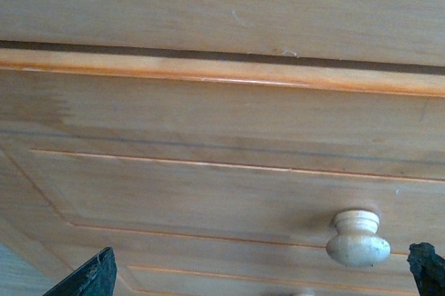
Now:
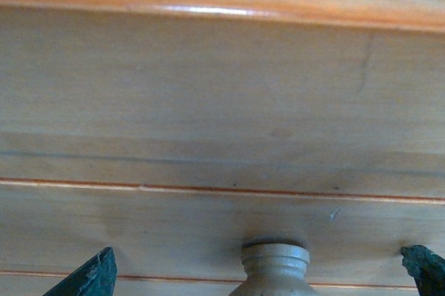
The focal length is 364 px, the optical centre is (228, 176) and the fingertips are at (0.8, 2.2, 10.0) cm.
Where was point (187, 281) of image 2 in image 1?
[284, 245]
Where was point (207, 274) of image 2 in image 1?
[300, 239]
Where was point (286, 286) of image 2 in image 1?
[367, 234]
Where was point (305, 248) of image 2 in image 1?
[377, 215]
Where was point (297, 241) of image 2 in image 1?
[372, 209]
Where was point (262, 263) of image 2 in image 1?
[350, 222]
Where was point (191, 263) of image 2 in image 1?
[294, 228]
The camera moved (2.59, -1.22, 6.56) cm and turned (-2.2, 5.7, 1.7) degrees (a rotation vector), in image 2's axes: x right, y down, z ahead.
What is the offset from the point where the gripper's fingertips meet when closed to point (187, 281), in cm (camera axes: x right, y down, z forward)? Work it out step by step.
Match in image 1: (284, 245)
Lens distortion: small
With the camera's turn undone = (284, 245) rotated by (2.2, -5.7, -1.7) degrees = (249, 229)
Disparity in x = 249 - 187 = 62 px
Pixels from centre = 249 - 228 = 21 px
Depth = (focal length * move right - pixels from centre * move ahead) / disparity = (364 * 2.59 - 21 * 6.56) / 62 = (942.76 - 137.76) / 62 = 805 / 62 = 13.0 cm
Right of the camera = (x - centre x) * depth / focal length = (187 - 228) * 13.0 / 364 = -1.5 cm
Down from the camera = (y - centre y) * depth / focal length = (281 - 176) * 13.0 / 364 = 3.8 cm
From the fingertips = (right, down, depth) - fingertips = (-1.5, 3.8, 13.0) - (0.8, 2.2, 10.0) = (-2.3, 1.6, 3.0) cm
Would the fingertips close on that exact spot? no
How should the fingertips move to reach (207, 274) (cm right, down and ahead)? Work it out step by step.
Match in image 1: (300, 239)
Lens distortion: small
With the camera's turn undone = (300, 239) rotated by (2.2, -5.7, -1.7) degrees = (264, 222)
Disparity in x = 264 - 207 = 57 px
Pixels from centre = 264 - 228 = 36 px
Depth = (focal length * move right - pixels from centre * move ahead) / disparity = (364 * 2.59 - 36 * 6.56) / 57 = (942.76 - 236.16) / 57 = 706.6 / 57 = 12.4 cm
Right of the camera = (x - centre x) * depth / focal length = (207 - 228) * 12.4 / 364 = -0.7 cm
Down from the camera = (y - centre y) * depth / focal length = (274 - 176) * 12.4 / 364 = 3.3 cm
From the fingertips = (right, down, depth) - fingertips = (-0.7, 3.3, 12.4) - (0.8, 2.2, 10.0) = (-1.5, 1.1, 2.4) cm
Would the fingertips close on that exact spot? no
